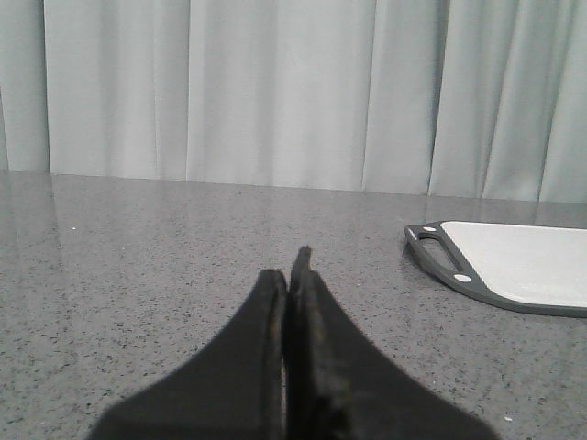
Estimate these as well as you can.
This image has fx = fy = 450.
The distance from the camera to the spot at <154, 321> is 34.5 centimetres.
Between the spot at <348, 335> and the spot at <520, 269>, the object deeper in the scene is the spot at <520, 269>.
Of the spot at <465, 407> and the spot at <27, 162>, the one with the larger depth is the spot at <27, 162>.
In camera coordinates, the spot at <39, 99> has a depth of 79.1 centimetres.
